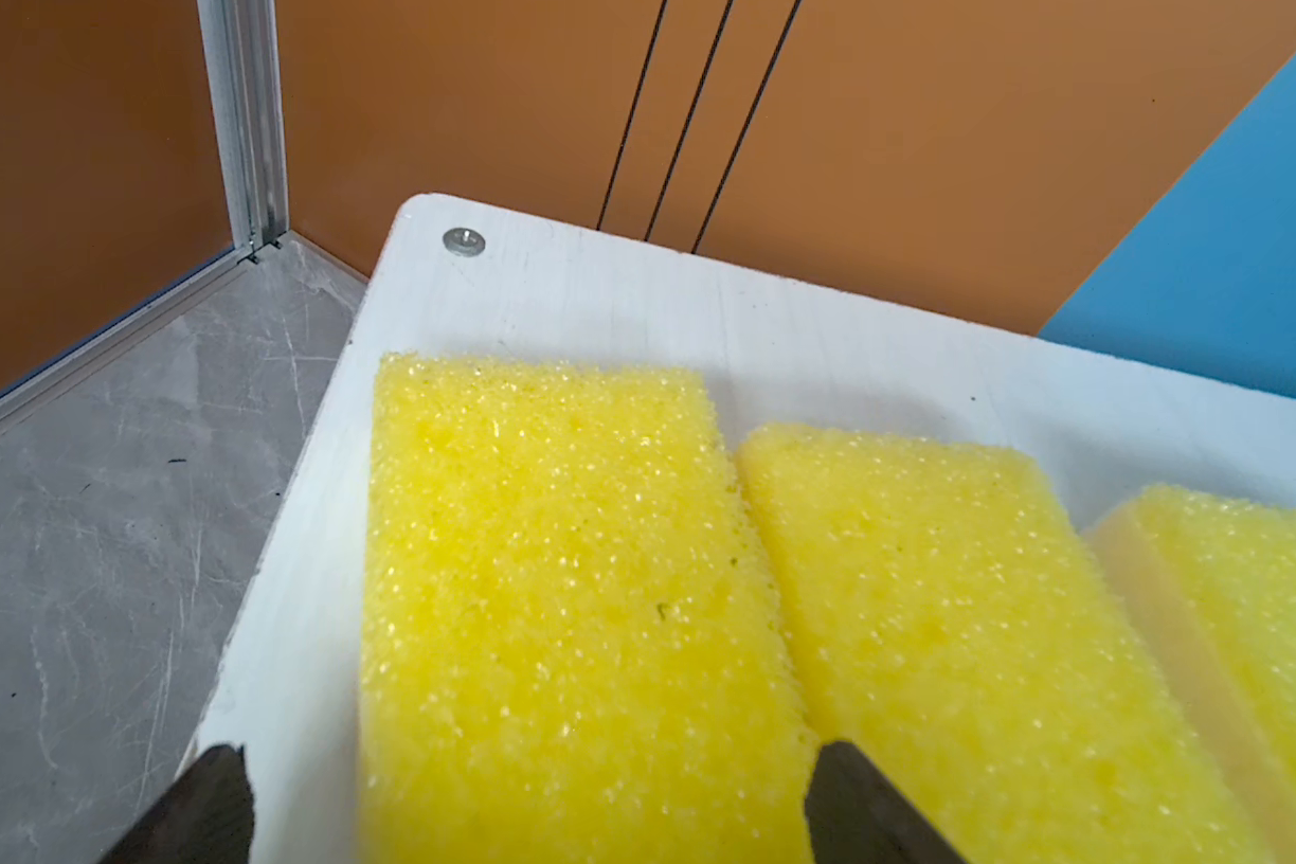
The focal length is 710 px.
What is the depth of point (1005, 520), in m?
0.143
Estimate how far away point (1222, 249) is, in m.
0.349
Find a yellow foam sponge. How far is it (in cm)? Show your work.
Location: (589, 748)
Opposite edges: (361, 691), (798, 691)
Span in the image = 798 - 361 = 437 px
Physical span ≈ 6.6 cm
Distance from the camera = focal length * physical span / span in the image = 710 * 6.6 / 437 = 10.7 cm
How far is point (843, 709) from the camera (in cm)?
11.2
